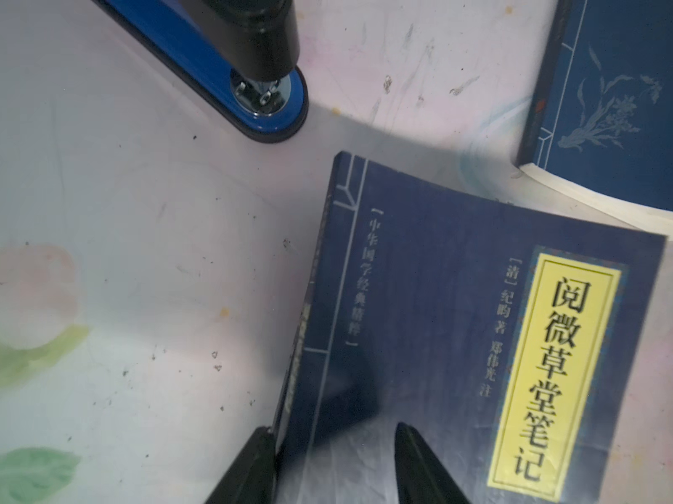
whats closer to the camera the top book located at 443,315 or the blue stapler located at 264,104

top book

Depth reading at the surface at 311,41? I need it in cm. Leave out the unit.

15.6

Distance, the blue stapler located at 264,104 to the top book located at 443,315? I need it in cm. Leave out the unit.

11.9

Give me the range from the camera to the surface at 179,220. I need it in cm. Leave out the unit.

13.9

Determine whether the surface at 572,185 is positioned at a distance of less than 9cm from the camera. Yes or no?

No

